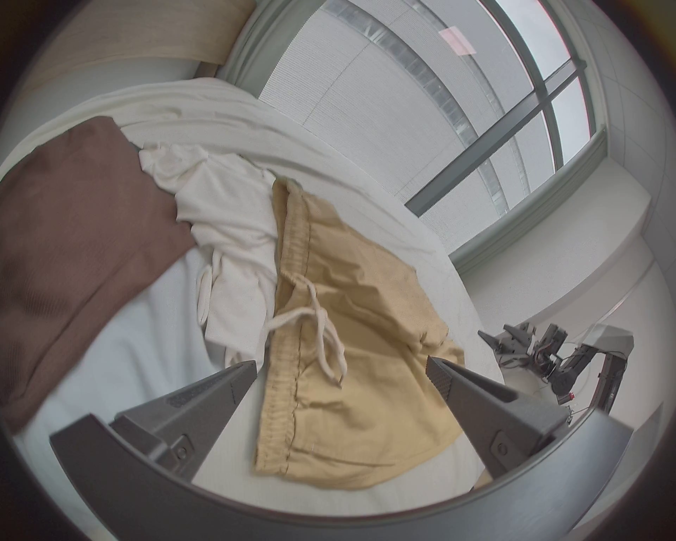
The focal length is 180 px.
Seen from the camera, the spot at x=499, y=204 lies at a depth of 132.2 cm.
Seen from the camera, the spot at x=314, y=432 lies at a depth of 13.6 cm.
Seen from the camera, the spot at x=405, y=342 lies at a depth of 24.7 cm.
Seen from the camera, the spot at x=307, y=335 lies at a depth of 18.4 cm.
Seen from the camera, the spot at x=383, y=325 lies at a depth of 22.4 cm.
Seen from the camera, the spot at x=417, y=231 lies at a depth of 97.2 cm.
